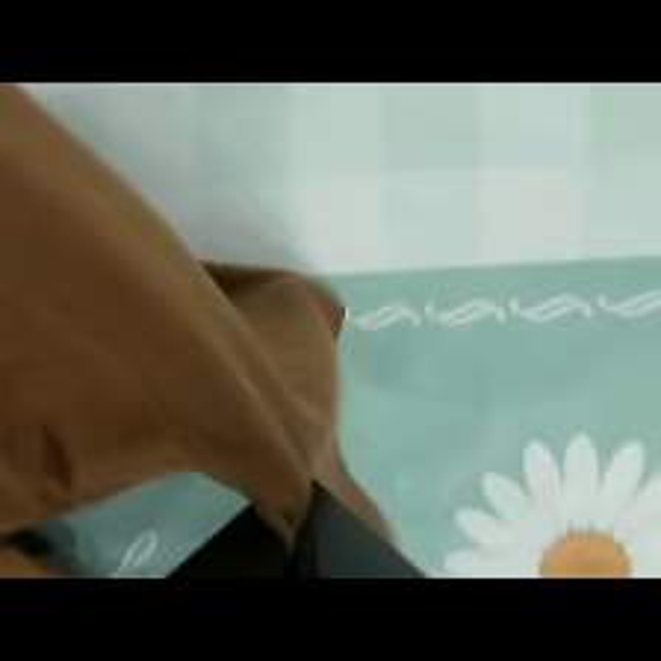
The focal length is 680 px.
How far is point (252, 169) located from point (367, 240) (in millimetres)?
58

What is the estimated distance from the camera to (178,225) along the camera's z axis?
0.30 m

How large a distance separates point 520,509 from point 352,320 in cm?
11.0

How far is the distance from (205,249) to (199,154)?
1.60 inches

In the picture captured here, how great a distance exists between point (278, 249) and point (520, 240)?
102 mm

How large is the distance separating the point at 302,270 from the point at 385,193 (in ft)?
0.16

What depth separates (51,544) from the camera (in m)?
0.33

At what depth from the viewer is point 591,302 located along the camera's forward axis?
0.28 meters

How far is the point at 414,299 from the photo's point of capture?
0.29 m

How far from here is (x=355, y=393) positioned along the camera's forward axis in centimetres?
29.9

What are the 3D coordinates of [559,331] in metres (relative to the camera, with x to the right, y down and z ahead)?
(0.113, -0.015, 0.282)

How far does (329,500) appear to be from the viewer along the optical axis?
0.582ft

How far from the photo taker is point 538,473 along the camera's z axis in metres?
0.29

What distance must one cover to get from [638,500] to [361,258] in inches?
6.14

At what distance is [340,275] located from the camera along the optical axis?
0.29 meters

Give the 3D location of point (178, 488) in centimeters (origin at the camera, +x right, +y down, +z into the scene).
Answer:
(-5.1, 5.7, 31.7)

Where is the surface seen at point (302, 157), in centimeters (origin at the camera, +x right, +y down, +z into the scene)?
(0.7, -8.9, 28.9)

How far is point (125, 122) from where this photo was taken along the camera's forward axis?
296mm
